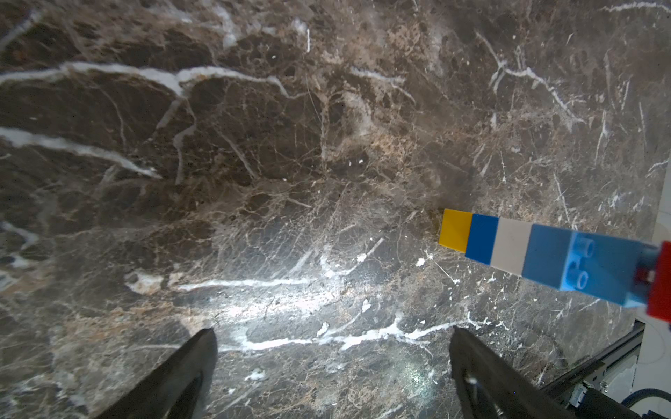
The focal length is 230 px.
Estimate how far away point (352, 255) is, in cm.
18.2
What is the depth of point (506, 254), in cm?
15.3
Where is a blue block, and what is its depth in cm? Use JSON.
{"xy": [483, 224], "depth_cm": 17.1}
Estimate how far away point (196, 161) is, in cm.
13.1
